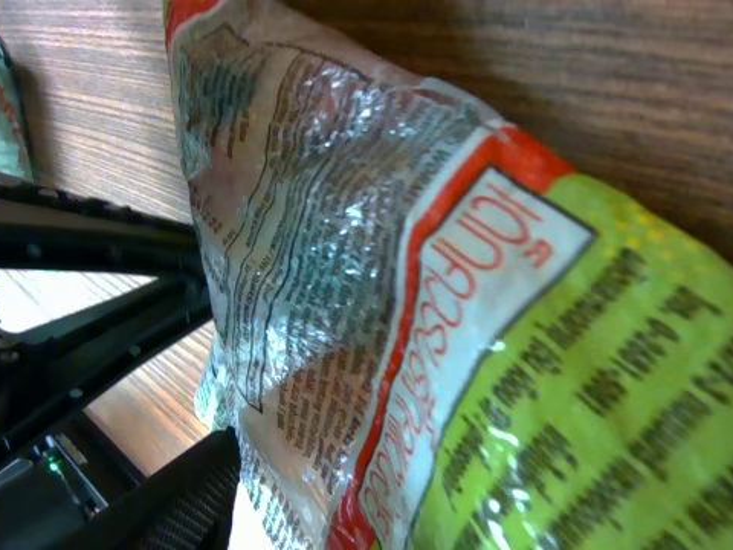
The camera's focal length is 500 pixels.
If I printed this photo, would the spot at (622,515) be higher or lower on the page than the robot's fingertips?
lower
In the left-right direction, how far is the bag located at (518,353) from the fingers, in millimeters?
15 millimeters to the right
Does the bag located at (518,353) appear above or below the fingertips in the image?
above
